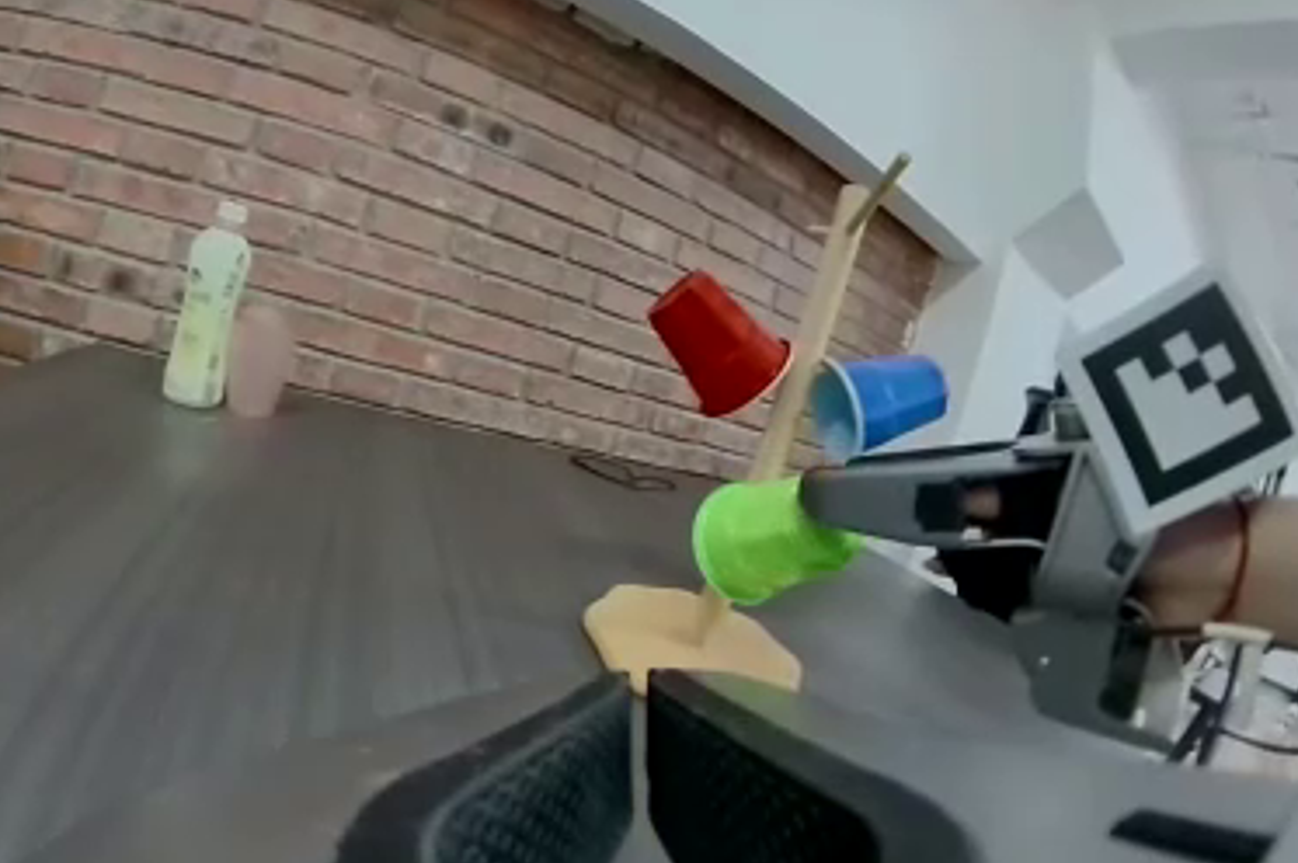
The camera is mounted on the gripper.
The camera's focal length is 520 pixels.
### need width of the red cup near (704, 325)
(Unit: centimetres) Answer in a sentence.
The real width of the red cup near (704, 325) is roughly 5.5cm.

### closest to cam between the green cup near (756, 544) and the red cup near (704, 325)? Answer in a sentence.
The nearer to the camera, of the green cup near (756, 544) and the red cup near (704, 325), is the green cup.

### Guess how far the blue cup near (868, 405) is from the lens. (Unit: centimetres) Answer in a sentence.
The blue cup near (868, 405) is at a depth of 30.2cm.

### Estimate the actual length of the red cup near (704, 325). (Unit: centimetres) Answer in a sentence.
The longest side of the red cup near (704, 325) is approximately 8.2cm.

